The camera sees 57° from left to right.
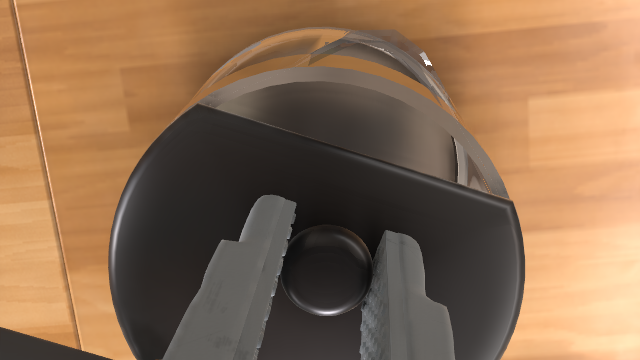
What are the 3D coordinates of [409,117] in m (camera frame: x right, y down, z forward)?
(0.049, -0.034, 0.323)

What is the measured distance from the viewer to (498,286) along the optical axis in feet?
0.564

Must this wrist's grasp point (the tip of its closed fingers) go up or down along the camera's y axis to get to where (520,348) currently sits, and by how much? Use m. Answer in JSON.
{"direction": "down", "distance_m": 0.093}

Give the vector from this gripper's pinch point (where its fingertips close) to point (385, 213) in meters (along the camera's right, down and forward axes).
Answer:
(0.015, -0.009, 0.002)

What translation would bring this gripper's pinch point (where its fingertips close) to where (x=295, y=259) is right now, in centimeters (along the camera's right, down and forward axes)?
(-0.9, 0.2, -1.6)

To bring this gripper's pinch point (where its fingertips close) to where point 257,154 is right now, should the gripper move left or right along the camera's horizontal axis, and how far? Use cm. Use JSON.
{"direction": "left", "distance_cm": 2.0}

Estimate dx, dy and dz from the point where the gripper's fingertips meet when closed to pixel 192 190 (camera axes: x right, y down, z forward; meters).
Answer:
(-0.039, -0.015, 0.002)

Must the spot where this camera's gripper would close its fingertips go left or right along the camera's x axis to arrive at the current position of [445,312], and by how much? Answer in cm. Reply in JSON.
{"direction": "right", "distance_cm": 2.5}

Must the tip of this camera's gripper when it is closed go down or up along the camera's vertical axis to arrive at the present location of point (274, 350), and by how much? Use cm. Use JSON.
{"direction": "down", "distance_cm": 3.2}

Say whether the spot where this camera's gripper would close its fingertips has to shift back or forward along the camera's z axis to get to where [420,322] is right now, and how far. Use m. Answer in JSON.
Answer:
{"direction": "back", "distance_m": 0.041}

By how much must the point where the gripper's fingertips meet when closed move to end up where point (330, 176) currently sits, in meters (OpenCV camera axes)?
(0.000, -0.019, 0.001)

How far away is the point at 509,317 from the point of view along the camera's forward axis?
0.176 metres

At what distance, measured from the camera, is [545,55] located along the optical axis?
35.0cm

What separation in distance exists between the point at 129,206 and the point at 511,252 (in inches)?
4.35

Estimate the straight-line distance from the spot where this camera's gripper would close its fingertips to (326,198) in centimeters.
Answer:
1.3

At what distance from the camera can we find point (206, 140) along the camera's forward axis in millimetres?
163

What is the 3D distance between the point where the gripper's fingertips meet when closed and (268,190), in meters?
0.023

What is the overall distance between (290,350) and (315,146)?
0.200ft

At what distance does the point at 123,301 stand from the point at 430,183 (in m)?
0.098

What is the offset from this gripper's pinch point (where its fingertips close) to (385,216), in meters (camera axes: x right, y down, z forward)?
(0.015, -0.008, 0.002)
